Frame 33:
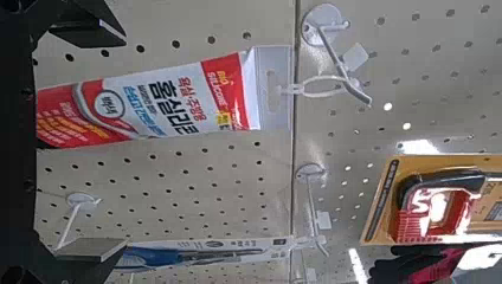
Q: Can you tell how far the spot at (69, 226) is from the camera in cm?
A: 29.2
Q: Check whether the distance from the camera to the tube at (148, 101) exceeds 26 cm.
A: no
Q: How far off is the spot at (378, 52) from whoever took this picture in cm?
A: 22.6
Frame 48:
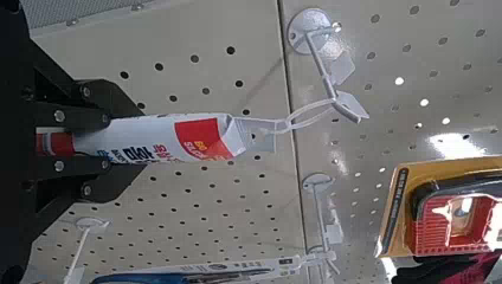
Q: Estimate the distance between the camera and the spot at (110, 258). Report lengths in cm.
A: 37.7
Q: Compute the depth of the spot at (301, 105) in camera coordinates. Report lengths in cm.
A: 23.5
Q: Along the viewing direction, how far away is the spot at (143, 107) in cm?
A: 22.2
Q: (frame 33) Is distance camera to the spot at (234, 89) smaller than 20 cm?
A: yes
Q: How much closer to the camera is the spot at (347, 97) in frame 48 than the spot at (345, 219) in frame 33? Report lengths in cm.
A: 26.4
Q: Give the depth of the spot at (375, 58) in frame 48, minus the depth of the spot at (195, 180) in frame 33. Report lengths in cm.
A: -10.2
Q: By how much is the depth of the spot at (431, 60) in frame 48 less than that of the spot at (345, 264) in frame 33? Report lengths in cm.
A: 30.5
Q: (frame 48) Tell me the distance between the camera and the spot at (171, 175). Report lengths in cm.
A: 27.8
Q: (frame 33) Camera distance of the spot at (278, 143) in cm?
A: 28.6
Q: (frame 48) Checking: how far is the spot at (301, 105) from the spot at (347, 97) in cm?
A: 9.6
